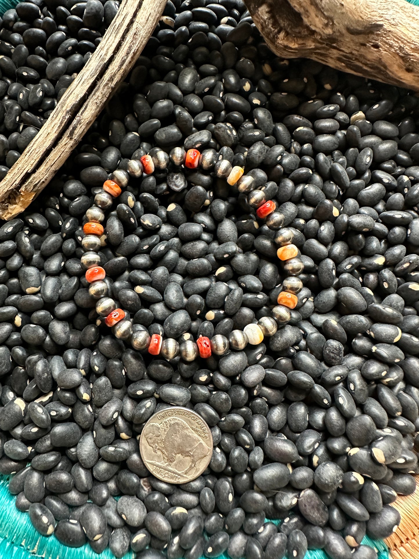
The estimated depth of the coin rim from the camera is 4.6 in.
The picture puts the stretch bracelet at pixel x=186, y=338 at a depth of 4.8 in.
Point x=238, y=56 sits 5.3 in from the camera.
